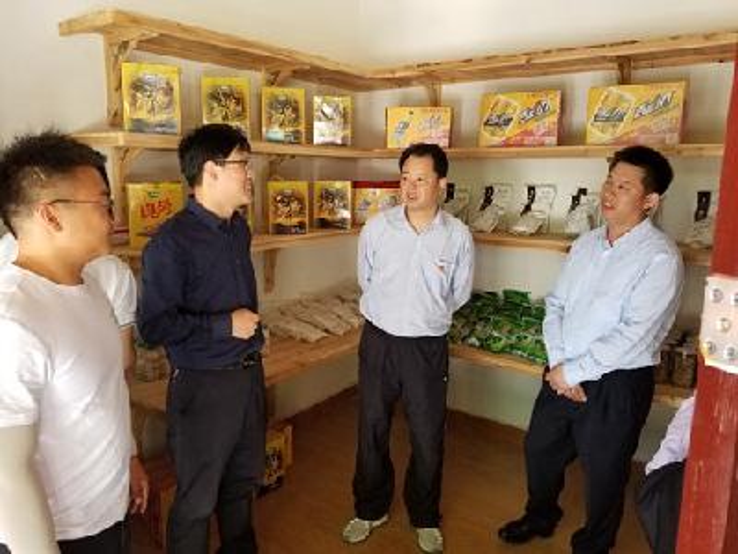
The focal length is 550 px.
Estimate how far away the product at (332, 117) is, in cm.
328.9
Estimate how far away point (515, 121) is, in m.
2.968
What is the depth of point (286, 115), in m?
2.943
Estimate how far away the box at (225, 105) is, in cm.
262.6
